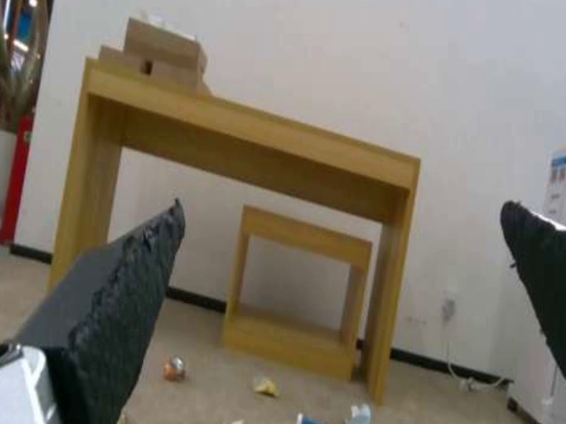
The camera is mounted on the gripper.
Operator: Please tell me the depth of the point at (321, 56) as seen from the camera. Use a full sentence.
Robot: The camera is separated from the point at (321, 56) by 7.3 feet.
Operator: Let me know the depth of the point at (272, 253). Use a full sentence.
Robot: Seen from the camera, the point at (272, 253) lies at a depth of 7.3 feet.
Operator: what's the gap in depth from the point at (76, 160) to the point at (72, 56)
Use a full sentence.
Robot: The front-to-back separation from the point at (76, 160) back to the point at (72, 56) is 2.1 feet.
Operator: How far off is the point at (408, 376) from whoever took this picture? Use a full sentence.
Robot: Relative to the camera, the point at (408, 376) sits at a depth of 6.5 feet.
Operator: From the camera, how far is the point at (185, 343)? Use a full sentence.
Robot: From where the picture was taken, the point at (185, 343) is about 5.5 feet away.
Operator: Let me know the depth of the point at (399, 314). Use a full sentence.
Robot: From the lens, the point at (399, 314) is about 7.2 feet away.
